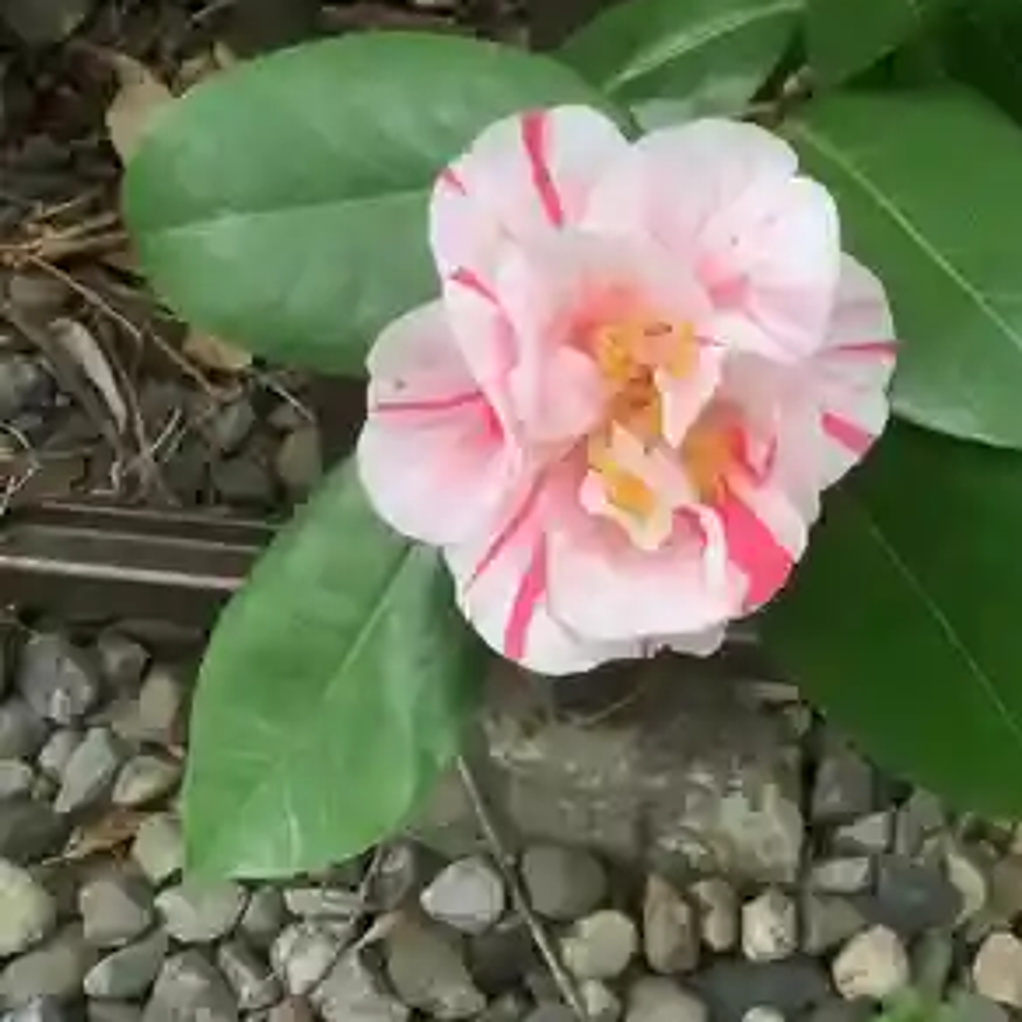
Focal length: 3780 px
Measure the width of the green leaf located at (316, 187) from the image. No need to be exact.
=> 0.05 metres
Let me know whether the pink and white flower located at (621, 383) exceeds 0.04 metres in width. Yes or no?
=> Yes
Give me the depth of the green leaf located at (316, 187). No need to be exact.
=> 0.61 metres
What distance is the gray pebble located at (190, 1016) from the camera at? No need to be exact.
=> 0.93 metres
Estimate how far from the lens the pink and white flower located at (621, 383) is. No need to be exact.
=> 0.57 metres
